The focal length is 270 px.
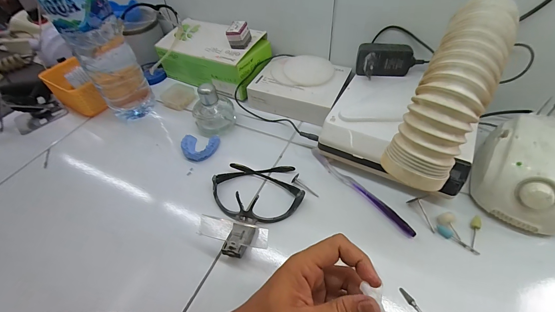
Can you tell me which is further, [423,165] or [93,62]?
[93,62]

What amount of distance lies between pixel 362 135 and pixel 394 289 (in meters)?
0.194

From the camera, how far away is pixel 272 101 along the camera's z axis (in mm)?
497

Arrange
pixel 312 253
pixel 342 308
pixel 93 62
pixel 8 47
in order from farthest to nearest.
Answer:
pixel 8 47 > pixel 93 62 > pixel 312 253 > pixel 342 308

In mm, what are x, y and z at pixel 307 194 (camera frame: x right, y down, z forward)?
(44, 55, 384)

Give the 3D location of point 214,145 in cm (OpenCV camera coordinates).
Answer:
(-10.7, -1.8, 45.4)

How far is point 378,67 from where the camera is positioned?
0.445m

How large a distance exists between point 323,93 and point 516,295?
370 millimetres

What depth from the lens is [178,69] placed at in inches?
23.17

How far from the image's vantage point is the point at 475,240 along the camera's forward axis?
32.5 centimetres

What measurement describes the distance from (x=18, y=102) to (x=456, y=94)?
0.701m

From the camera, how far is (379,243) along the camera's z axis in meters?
0.335

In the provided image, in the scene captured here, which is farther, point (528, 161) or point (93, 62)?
point (93, 62)

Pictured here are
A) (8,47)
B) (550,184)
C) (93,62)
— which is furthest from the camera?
(8,47)

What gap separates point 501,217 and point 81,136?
28.13 inches

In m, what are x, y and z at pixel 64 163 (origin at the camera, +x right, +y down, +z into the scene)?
(-0.398, 0.013, 0.498)

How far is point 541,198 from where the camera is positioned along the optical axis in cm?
29.2

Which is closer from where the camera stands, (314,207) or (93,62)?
(314,207)

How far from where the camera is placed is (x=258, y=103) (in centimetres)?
51.4

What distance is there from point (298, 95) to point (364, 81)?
4.48 inches

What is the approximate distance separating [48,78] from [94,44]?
23.9 centimetres

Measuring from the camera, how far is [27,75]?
0.710 m

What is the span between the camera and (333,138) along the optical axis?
1.271ft
